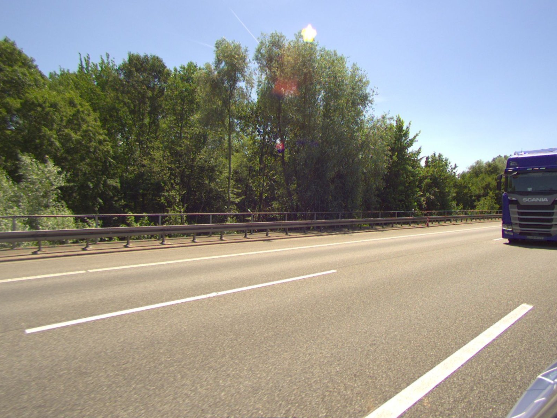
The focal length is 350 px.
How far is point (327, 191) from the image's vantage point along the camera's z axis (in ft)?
80.4

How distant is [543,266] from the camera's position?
8554 mm

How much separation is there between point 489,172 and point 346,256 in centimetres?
6640

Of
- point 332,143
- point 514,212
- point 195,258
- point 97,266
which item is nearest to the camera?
point 97,266

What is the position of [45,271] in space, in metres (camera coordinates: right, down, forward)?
(-5.40, 1.38, 7.91)

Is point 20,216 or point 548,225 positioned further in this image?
point 548,225

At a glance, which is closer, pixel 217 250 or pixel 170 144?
pixel 217 250

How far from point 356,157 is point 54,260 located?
20.1 meters

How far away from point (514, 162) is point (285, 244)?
1022cm

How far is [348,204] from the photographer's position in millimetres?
26323

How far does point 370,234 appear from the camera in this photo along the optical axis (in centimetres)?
1853

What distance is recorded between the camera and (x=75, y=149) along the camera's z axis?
2426cm

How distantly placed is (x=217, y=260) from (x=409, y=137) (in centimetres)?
2956

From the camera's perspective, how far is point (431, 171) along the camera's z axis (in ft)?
123

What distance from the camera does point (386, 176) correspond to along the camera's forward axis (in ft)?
102

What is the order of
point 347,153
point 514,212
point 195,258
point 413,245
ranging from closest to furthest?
point 195,258 < point 413,245 < point 514,212 < point 347,153

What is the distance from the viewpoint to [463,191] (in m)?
60.4

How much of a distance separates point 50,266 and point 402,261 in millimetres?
9098

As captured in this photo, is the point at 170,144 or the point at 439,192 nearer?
the point at 439,192

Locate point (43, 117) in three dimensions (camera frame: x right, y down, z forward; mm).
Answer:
(-16847, -6325, 24361)

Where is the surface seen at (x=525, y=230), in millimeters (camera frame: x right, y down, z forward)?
(10000, 822, 14191)

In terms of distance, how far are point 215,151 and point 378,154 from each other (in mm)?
14451

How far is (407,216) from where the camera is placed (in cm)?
3071
